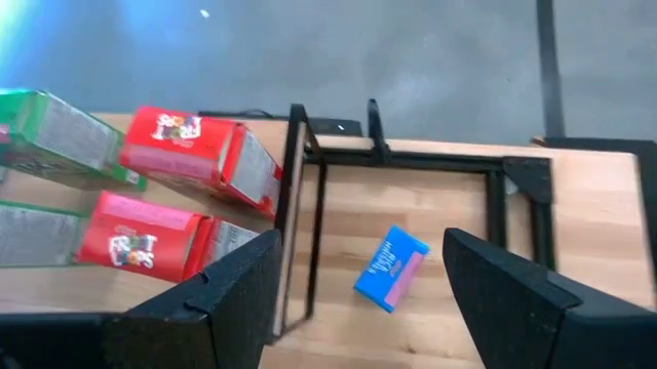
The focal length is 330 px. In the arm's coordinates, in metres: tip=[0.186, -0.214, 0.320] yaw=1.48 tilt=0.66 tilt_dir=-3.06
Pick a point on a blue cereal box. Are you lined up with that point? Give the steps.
Blue cereal box: at (384, 281)
Going straight down, the gripper lands at: (377, 268)
Gap right in the picture ≈ 0.006 m
Gap up in the picture ≈ -0.011 m
Picture right, in the arm's axes = (cos(yaw), sin(yaw)) = (cos(1.48), sin(1.48)) = (0.091, 0.996)
Picture up, in the arm's axes = (-sin(yaw), cos(yaw)) = (-0.996, 0.091)
Move = gap right × picture right + gap up × picture up = 0.006 × (0.091, 0.996) + (-0.011) × (-0.996, 0.091) = (0.012, 0.005) m
New position = tip + move = (0.186, -0.214) + (0.012, 0.005) = (0.198, -0.209) m
Distance to move = √(0.012² + 0.005²) = 0.013 m
Lined up (within 0.02 m)? 0.013 < 0.02, so yes
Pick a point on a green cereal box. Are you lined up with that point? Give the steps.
Green cereal box: at (60, 145)
Going straight down, the gripper lands at: (377, 268)
Gap right in the picture ≈ -0.219 m
Gap up in the picture ≈ 0.080 m
Picture right, in the arm's axes = (cos(yaw), sin(yaw)) = (cos(1.48), sin(1.48)) = (0.091, 0.996)
Picture up, in the arm's axes = (-sin(yaw), cos(yaw)) = (-0.996, 0.091)
Move = gap right × picture right + gap up × picture up = -0.219 × (0.091, 0.996) + 0.080 × (-0.996, 0.091) = (-0.100, -0.211) m
New position = tip + move = (0.186, -0.214) + (-0.100, -0.211) = (0.086, -0.425) m
Distance to move = √((-0.100)² + (-0.211)²) = 0.233 m
Lined up (within 0.02 m)? 0.233 ≥ 0.02, so no
